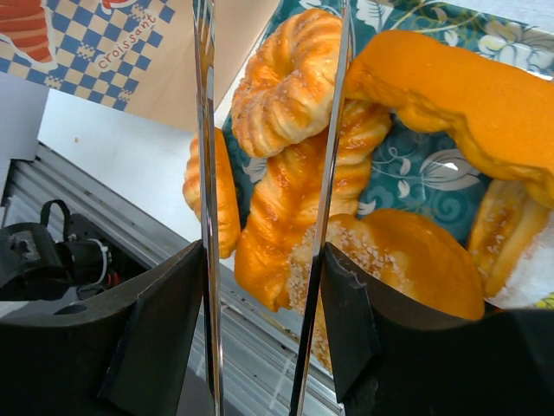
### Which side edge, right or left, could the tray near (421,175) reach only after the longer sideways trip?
Left

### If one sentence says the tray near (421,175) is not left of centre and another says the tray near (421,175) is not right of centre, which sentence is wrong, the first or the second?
The second

